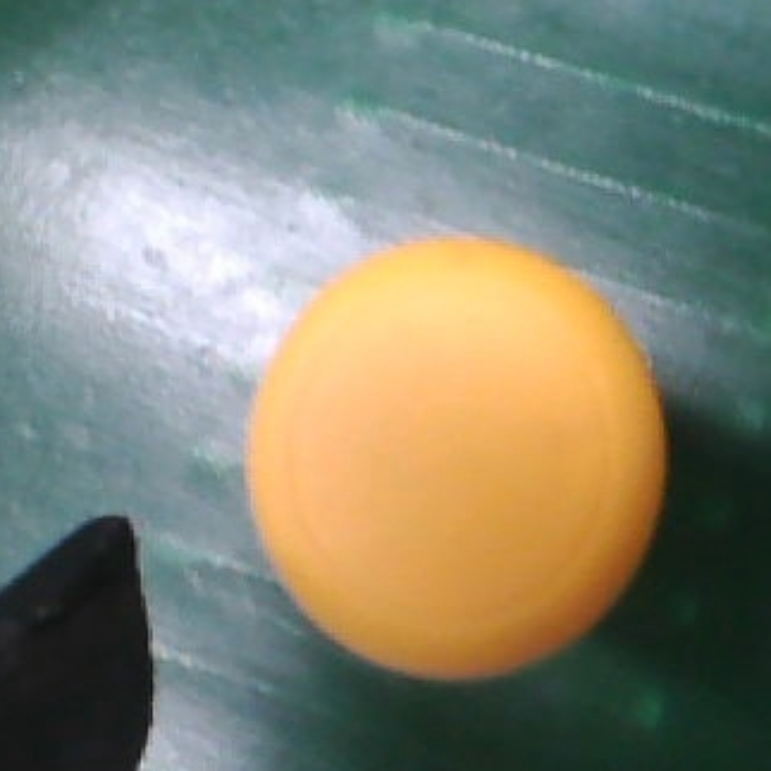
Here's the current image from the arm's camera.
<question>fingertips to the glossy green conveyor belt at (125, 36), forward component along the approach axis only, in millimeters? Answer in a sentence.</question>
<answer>For the fingertips to be even with the glossy green conveyor belt at (125, 36), the arm must advance 92 millimeters.</answer>
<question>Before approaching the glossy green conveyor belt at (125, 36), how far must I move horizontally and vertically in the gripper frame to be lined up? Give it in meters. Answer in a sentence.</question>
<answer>The alignment correction needed for the glossy green conveyor belt at (125, 36) in the end effector's frame is 0.063 meters left and 0.040 meters up.</answer>
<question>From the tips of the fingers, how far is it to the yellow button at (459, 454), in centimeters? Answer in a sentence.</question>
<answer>From the fingertips, the distance to the yellow button at (459, 454) comes to 1.6 centimeters.</answer>
